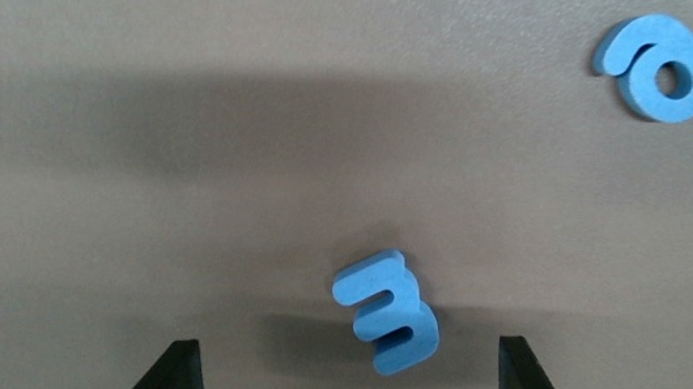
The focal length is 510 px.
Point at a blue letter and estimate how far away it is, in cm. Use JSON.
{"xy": [387, 313], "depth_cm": 15.7}
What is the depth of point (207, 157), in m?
0.157
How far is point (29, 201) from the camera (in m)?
0.161
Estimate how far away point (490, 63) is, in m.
0.150
